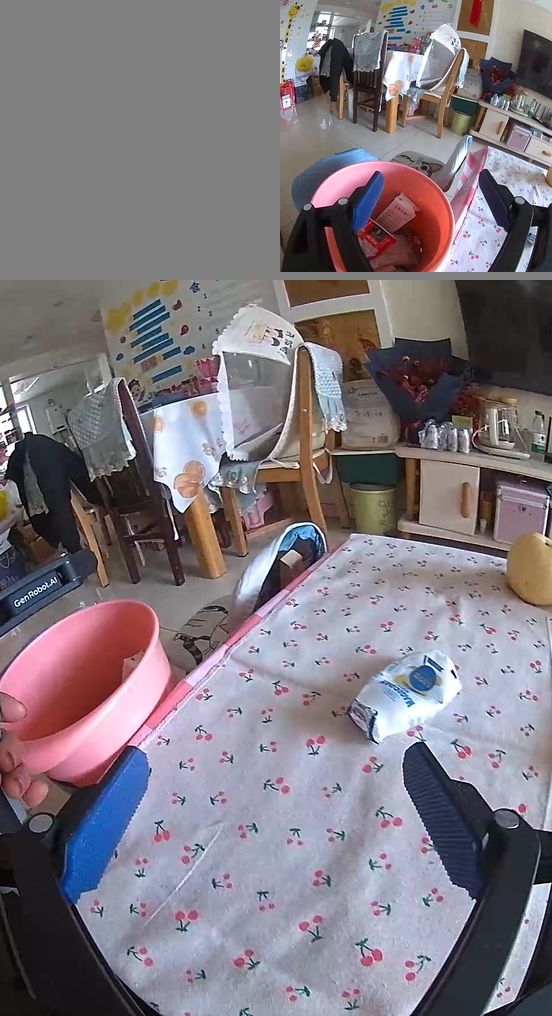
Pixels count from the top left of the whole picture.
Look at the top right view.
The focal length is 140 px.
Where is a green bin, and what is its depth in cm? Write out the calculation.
Pixel: (461, 122)
Endpoints: (459, 135), (463, 112)
Apparent size = √((463 - 459)² + (135 - 112)²) = 23 px
Actual size ≈ 26.2 cm
Depth = focal length × actual size / apparent size = 140 × 26.2 / 23 = 159.5 cm
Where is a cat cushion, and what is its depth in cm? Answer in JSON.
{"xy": [419, 164], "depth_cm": 62.3}
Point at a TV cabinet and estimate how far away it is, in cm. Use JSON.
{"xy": [538, 147], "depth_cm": 113.9}
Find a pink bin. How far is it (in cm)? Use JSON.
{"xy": [387, 182], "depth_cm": 25.2}
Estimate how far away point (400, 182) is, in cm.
25.0
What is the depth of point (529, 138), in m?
1.165
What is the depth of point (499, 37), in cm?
118.6
